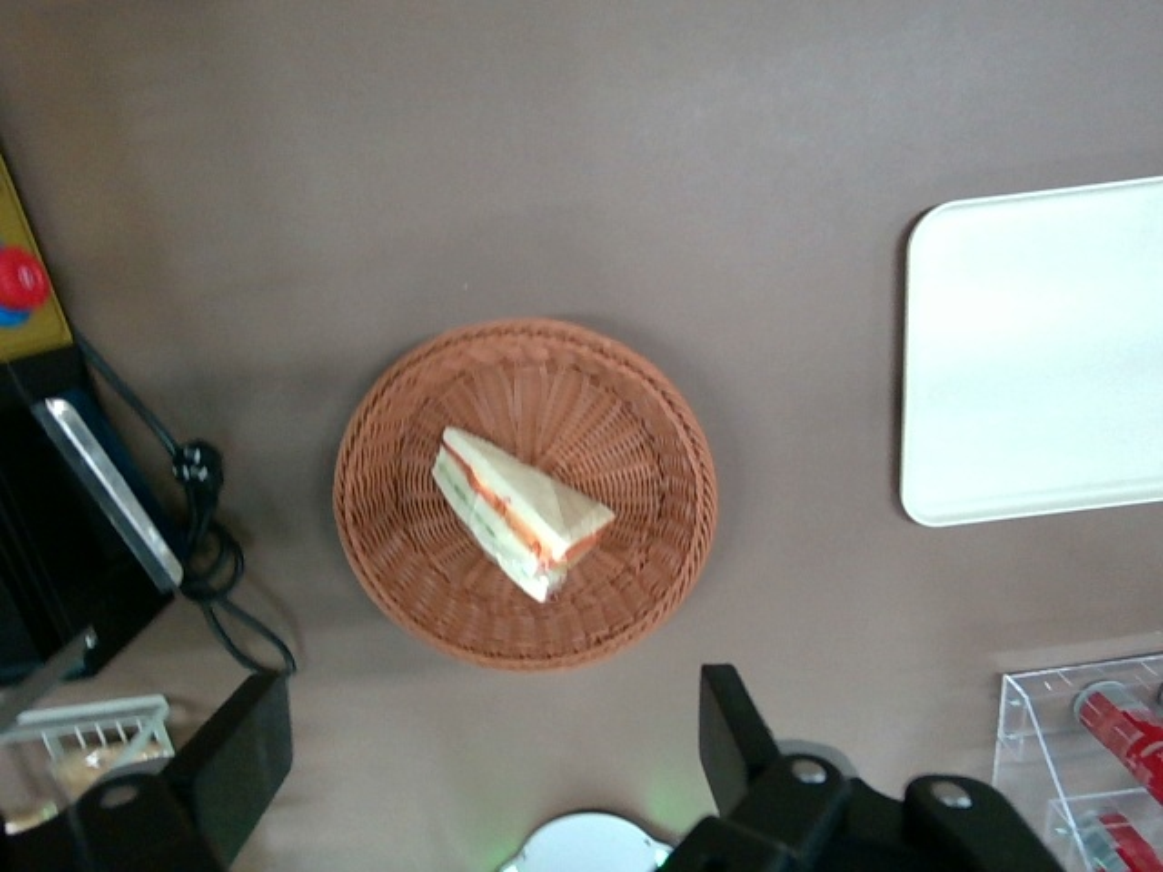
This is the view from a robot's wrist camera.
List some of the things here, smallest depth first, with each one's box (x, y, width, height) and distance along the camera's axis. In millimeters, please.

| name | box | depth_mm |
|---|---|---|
| wrapped sandwich | [432, 427, 182, 174] | 484 |
| brown wicker basket | [334, 320, 384, 350] | 552 |
| white tray | [901, 178, 262, 349] | 569 |
| red bottle | [1074, 681, 89, 122] | 622 |
| clear plastic container | [992, 654, 171, 218] | 643 |
| white plastic basket | [0, 694, 174, 134] | 663 |

